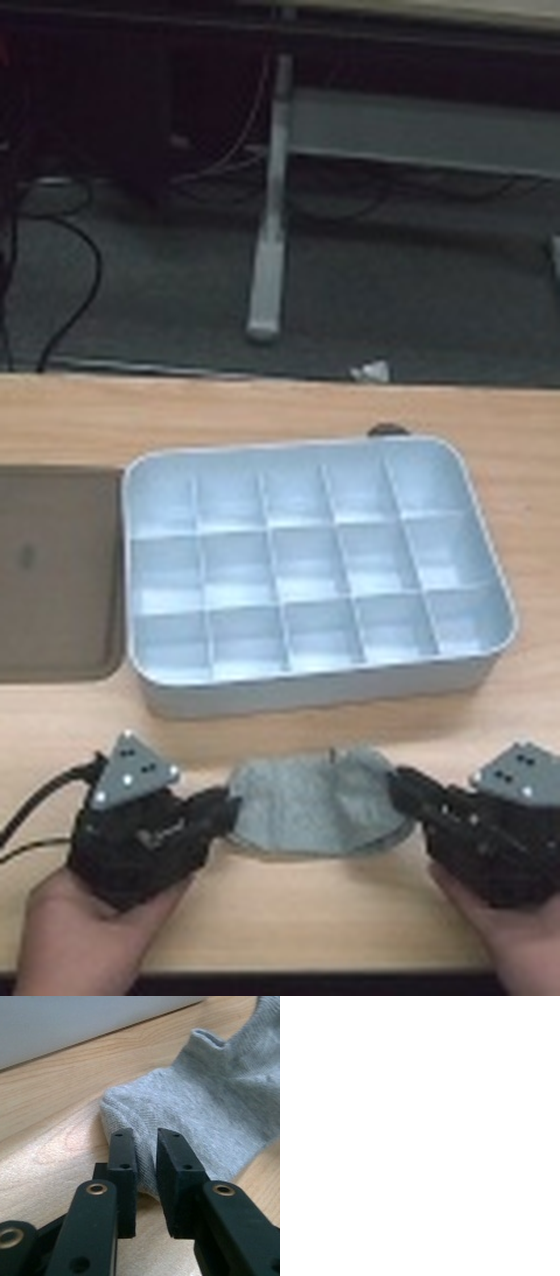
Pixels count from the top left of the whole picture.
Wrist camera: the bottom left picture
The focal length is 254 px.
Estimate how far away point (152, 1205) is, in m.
0.106
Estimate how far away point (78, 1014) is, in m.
0.139
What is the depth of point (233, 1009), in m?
0.281
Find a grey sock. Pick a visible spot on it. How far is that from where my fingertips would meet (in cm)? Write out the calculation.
Where the fingertips would meet: pixel (141, 1153), depth: about 11.4 cm
Grey sock: pixel (236, 1107), depth: about 14.3 cm
Forward = object depth - fingertip depth = 14.3 - 11.4 = 2.9 cm
Right of the fingertips: about 5.6 cm
Down from the fingertips: about -2.4 cm
Distance = sqrt(forward^2 + right^2 + down^2) = sqrt(2.9^2 + 5.6^2 + (-2.4)^2) = 6.7 cm
